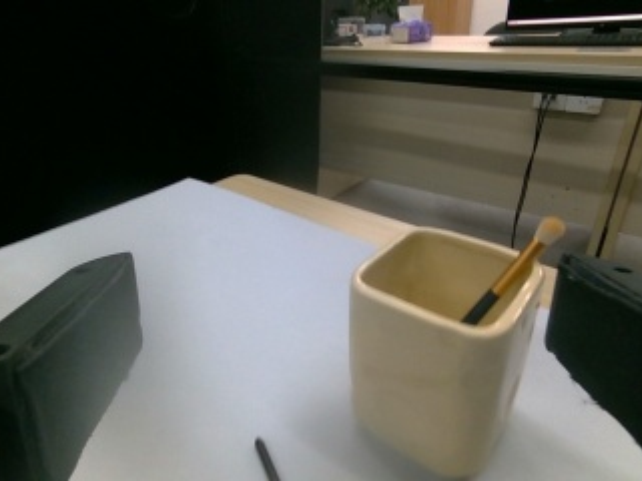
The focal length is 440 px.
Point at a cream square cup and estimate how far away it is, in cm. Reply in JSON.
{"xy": [436, 367], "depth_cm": 20.0}
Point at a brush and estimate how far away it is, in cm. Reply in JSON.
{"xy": [550, 225], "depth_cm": 22.0}
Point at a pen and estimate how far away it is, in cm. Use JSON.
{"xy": [259, 441], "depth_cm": 26.6}
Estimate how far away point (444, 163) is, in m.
1.516
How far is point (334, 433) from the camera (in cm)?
27.1
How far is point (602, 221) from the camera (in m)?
1.281
